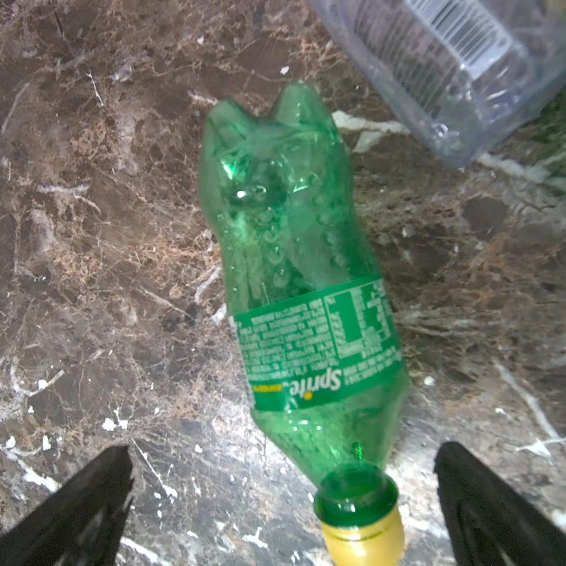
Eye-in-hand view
**In metres, what are the coordinates of the green bottle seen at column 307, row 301 in a camera-aligned frame (x right, y down, z forward) whose origin is the gripper's fingertip point?**
(0.008, -0.044, 0.002)

